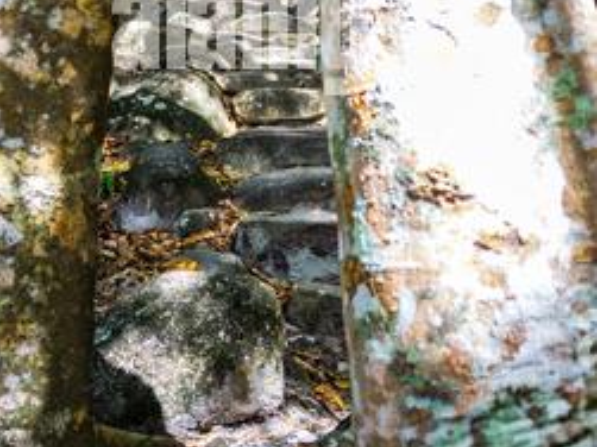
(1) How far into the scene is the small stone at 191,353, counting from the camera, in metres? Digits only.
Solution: 4.75
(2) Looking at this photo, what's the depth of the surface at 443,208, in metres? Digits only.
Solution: 2.99
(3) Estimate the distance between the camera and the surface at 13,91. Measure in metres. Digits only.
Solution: 3.70
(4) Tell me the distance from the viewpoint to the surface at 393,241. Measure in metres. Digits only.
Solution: 3.02
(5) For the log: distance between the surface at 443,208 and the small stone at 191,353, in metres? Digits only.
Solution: 1.96
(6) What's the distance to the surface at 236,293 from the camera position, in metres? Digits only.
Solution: 4.89
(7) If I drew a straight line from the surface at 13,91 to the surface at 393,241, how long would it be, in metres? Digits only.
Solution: 1.13
